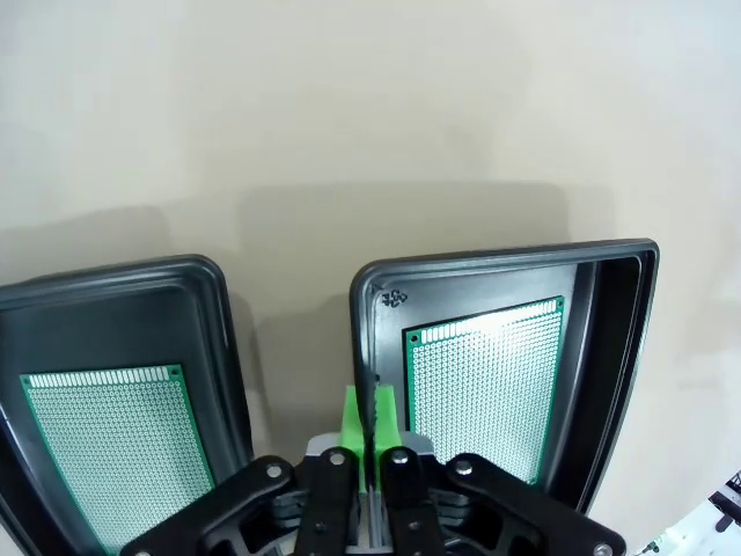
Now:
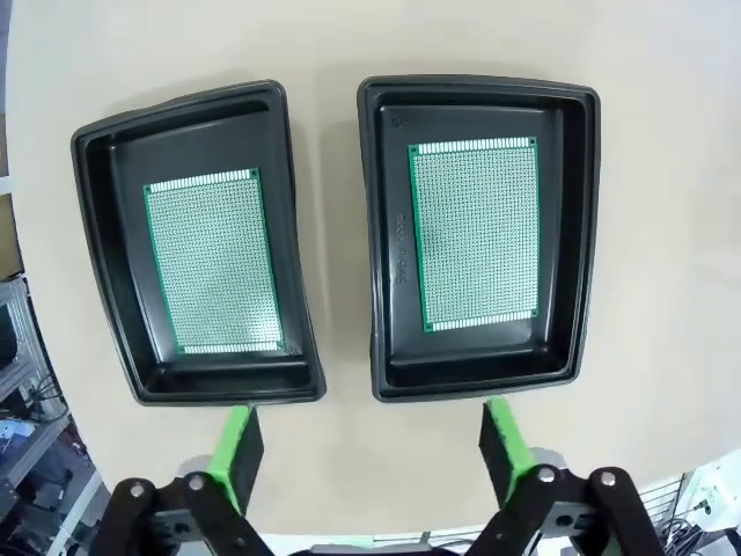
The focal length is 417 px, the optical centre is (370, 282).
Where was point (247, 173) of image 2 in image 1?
[164, 372]
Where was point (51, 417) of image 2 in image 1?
out of view
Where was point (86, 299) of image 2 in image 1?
out of view
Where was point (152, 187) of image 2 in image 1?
[31, 379]
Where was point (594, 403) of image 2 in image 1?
hidden
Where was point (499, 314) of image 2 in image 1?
hidden
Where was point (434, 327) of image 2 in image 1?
hidden
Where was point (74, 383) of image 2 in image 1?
out of view
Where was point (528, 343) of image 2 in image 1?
hidden
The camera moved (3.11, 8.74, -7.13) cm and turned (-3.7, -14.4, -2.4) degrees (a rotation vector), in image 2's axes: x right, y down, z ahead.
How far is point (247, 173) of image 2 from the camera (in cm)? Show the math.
Same point in image 1: (164, 372)
Lens distortion: too large to triangulate
Estimated depth ≈ 23.6 cm
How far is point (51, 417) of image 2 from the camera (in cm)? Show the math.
Same point in image 1: out of view, so can't triangulate
Estimated depth ≈ 118.0 cm
